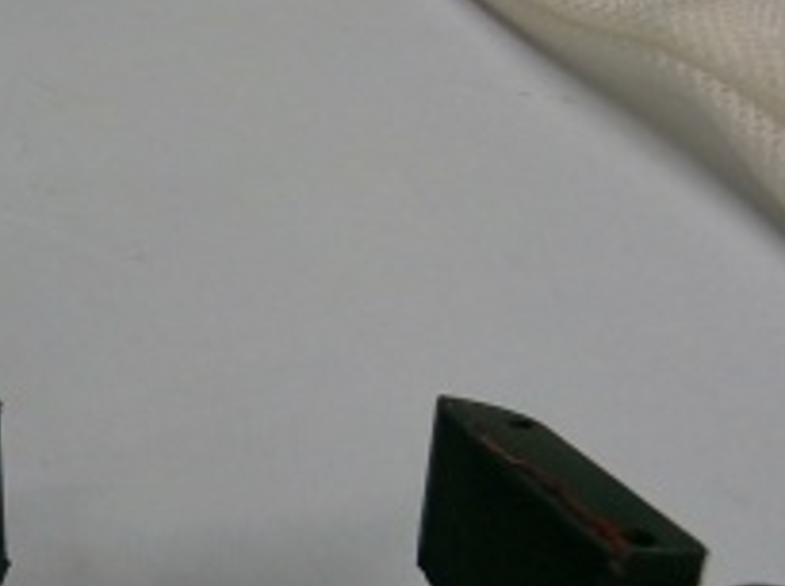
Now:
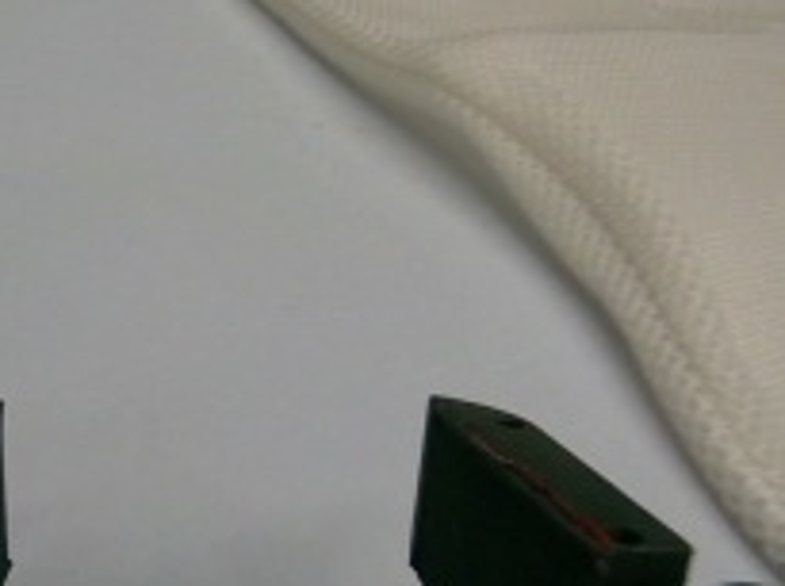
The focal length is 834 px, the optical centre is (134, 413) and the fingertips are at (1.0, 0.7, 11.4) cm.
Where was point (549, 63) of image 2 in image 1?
out of view
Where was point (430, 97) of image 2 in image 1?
[652, 63]
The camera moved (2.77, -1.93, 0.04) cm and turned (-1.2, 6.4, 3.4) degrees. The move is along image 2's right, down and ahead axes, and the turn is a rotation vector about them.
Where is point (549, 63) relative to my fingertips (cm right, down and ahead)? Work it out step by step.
In image 1: out of view, so can't triangulate
Estimated depth ≈ 26.3 cm
Right of the camera ≈ 13.2 cm
Down from the camera ≈ -11.2 cm
Offset = (right, down, depth) − fingertips = (13.2, -11.2, 26.3) − (1.0, 0.7, 11.4) = (12.2, -11.9, 14.9) cm
Would closing now pinch that exact spot? no
